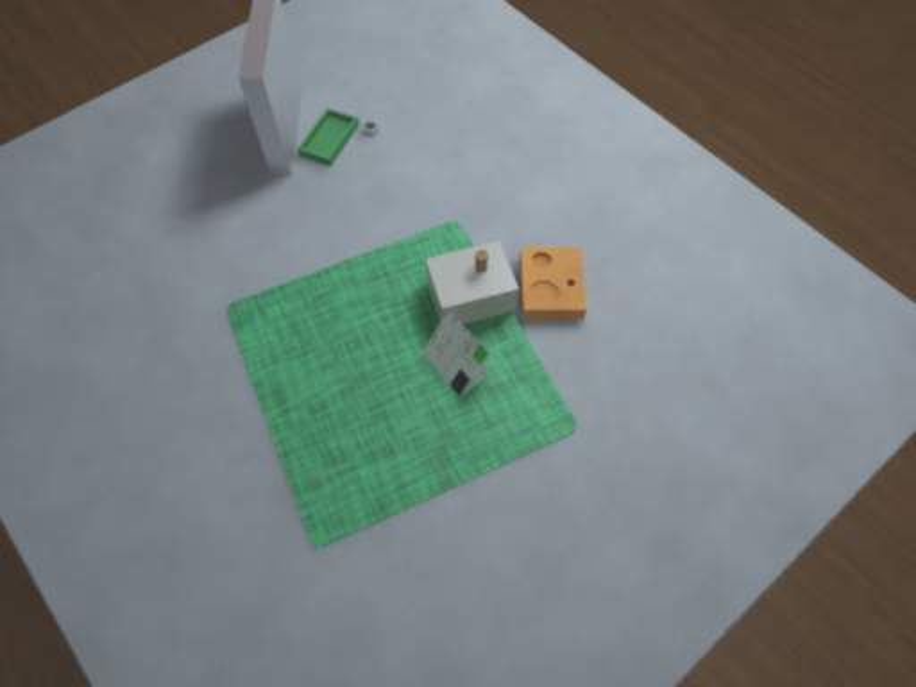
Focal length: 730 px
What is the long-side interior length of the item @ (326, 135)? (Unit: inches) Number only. 2.4
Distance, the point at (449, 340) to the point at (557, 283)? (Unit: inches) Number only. 4.8
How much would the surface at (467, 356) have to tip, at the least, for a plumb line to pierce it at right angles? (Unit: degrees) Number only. 55
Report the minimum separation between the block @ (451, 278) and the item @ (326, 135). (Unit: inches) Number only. 7.2
